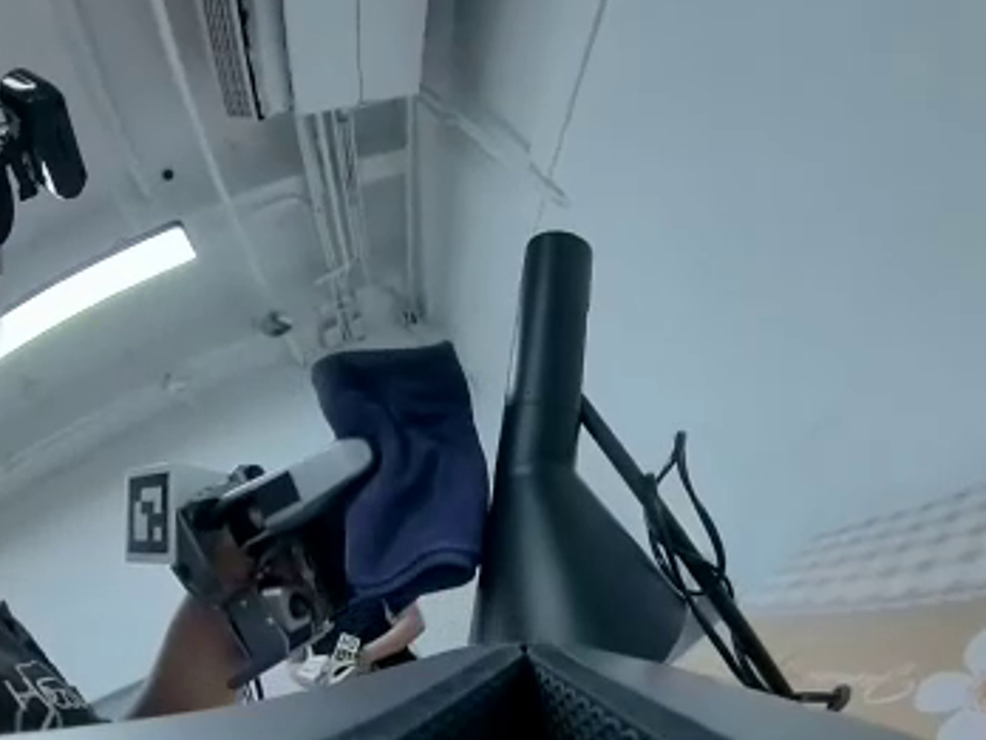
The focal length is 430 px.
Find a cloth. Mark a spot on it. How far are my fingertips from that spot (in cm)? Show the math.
Where the fingertips would meet: pixel (500, 634), depth ≈ 10.7 cm
Cloth: pixel (412, 523), depth ≈ 23.6 cm
Ahead = object depth − fingertip depth = 23.6 − 10.7 = 12.9 cm
Right of the fingertips ≈ -5.8 cm
Down from the fingertips ≈ -0.2 cm
Distance = √(ahead² + right² + down²) = √(12.9² + (-5.8)² + (-0.2)²) = 14.1 cm
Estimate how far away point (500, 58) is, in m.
1.280
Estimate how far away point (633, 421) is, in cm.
158.3
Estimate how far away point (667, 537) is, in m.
0.217
